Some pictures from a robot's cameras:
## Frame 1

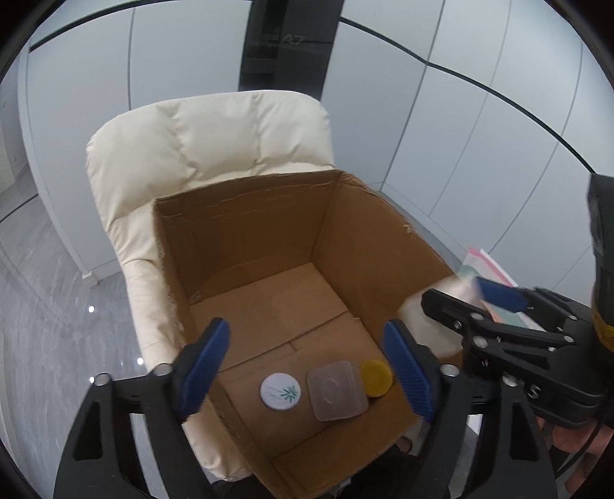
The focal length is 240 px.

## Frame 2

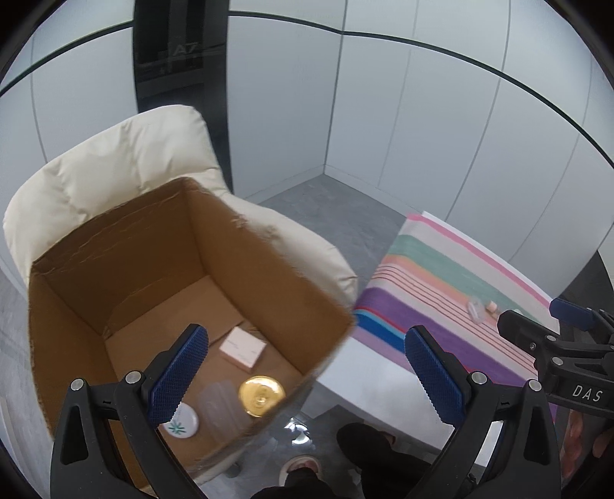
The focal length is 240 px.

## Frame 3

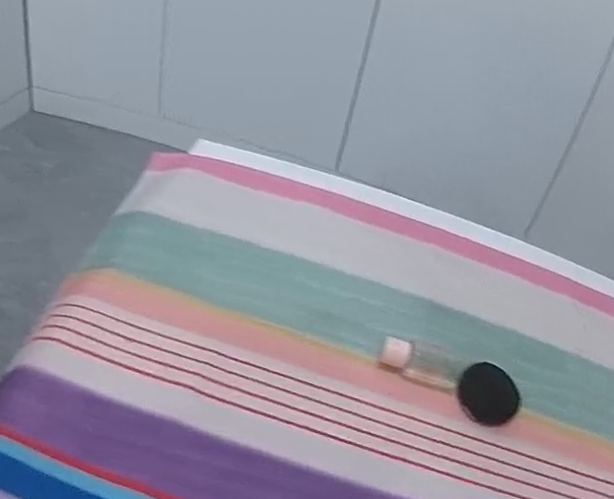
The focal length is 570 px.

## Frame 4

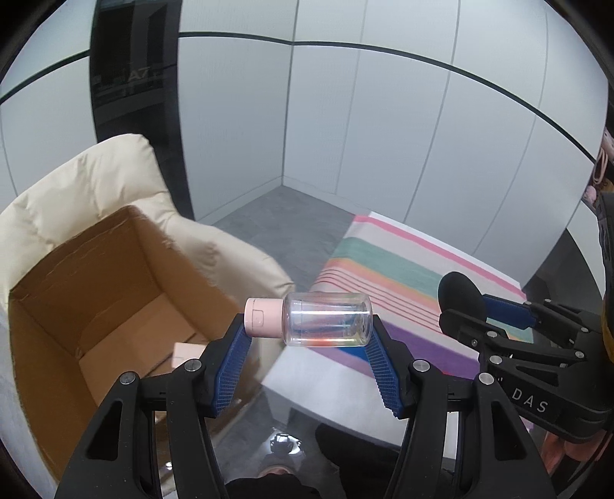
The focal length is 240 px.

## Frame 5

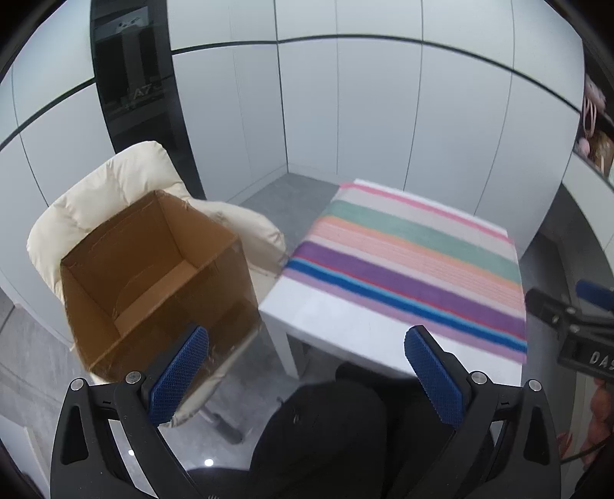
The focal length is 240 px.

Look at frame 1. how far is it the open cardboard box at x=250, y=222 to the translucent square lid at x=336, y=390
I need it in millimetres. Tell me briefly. Roughly 266 mm.
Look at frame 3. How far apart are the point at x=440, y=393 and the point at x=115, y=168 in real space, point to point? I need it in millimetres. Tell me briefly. Around 1139 mm.
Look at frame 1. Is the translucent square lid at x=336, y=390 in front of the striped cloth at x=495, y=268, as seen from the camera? yes
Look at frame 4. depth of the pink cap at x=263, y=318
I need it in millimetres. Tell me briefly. Estimated at 108 mm.
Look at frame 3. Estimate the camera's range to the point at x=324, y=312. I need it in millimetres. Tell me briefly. 456 mm.
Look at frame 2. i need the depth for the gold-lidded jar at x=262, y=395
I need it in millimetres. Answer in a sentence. It's 253 mm away.
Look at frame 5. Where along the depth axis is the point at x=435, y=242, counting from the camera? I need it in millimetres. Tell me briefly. 528 mm or so.
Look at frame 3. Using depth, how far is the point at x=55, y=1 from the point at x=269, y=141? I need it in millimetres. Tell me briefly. About 681 mm apart.
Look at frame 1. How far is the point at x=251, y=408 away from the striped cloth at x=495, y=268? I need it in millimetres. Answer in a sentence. It's about 759 mm.
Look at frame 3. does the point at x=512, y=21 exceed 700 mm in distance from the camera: yes
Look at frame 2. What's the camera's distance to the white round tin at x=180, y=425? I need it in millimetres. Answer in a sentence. It's 236 mm away.
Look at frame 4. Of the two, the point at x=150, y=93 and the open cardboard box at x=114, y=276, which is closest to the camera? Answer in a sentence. I'd say the open cardboard box at x=114, y=276.
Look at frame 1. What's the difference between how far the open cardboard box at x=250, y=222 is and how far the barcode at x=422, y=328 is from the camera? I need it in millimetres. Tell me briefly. 177 mm, approximately.
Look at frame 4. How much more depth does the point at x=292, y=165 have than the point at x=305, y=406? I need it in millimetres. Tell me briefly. Around 1259 mm, I think.
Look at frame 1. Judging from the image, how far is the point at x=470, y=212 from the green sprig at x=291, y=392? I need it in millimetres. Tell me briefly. Around 1408 mm, point to point.
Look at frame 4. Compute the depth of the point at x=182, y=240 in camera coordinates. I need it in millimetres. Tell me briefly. 430 mm from the camera.
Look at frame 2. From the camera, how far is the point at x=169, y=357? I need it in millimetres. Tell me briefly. Depth: 75 mm.
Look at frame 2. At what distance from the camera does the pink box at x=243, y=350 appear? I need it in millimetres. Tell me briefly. Around 298 mm.
